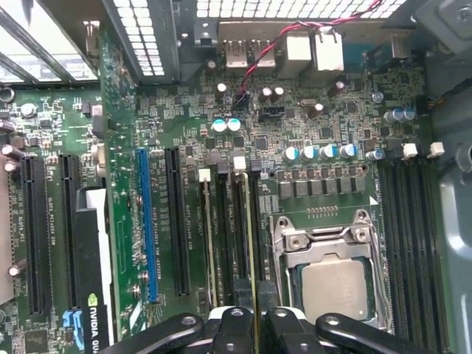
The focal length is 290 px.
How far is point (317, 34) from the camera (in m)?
0.171
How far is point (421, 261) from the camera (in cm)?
20.3
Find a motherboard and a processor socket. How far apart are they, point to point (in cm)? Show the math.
Motherboard: at (184, 126), depth: about 18.8 cm
Processor socket: at (328, 273), depth: about 18.8 cm
Gap across the image: about 13.3 cm
Depth gap = 18.8 - 18.8 = 0.0 cm
Total distance = sqrt(gap across the image^2 + depth gap^2) = sqrt(13.3^2 + 0.0^2) = 13.3 cm
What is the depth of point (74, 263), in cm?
16.9
